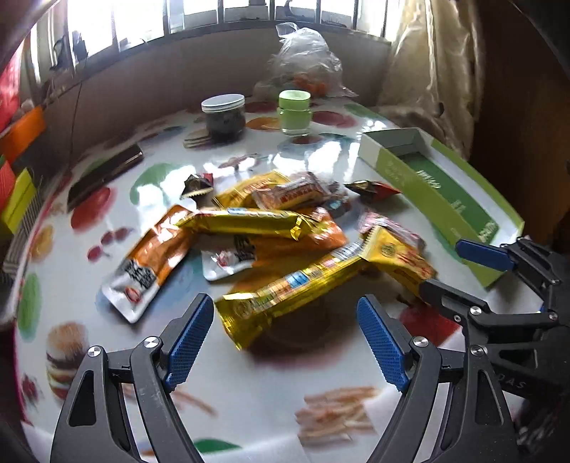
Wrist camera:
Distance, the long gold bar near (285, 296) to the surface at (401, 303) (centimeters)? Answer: 9.9 centimeters
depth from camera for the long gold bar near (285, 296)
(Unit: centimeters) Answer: 13.6 centimeters
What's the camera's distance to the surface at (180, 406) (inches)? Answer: 4.2 inches
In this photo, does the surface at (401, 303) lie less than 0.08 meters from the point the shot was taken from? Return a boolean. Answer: False
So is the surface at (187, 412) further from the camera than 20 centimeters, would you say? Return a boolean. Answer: False
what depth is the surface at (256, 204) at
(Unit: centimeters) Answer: 20.2 centimeters
